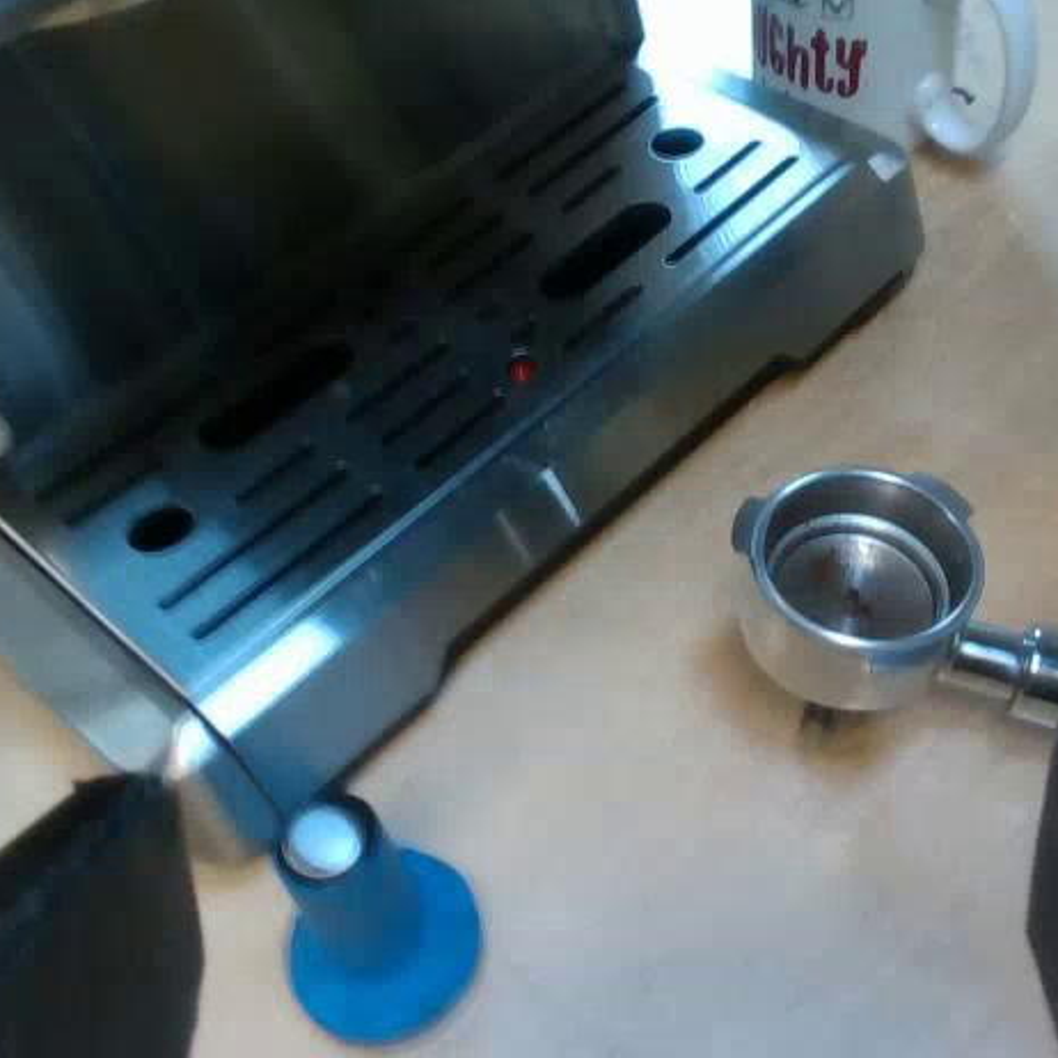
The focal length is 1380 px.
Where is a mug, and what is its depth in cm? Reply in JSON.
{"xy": [853, 33], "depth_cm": 50.6}
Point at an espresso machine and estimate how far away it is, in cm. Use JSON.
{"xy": [282, 291], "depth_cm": 45.6}
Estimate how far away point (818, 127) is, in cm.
48.2
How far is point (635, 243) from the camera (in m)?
0.46
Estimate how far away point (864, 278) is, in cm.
47.4
